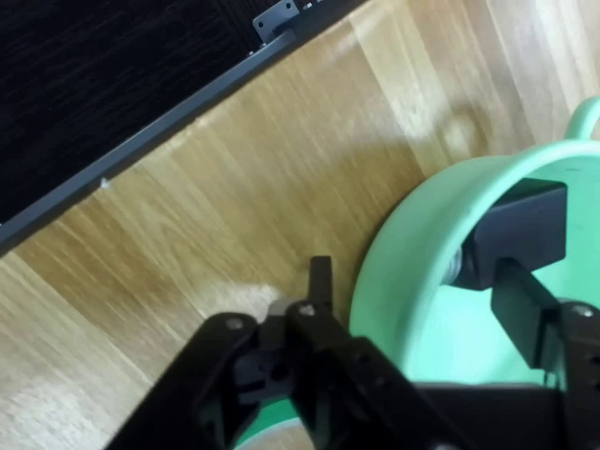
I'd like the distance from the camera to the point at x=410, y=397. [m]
roughly 0.081 meters
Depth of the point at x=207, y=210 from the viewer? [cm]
roughly 16.4 centimeters
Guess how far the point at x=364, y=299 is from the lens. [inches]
roughly 7.2 inches
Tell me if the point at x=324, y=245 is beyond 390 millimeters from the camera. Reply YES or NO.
NO
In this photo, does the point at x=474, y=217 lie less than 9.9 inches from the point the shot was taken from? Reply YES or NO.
YES
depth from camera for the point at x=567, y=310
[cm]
roughly 11.9 centimeters
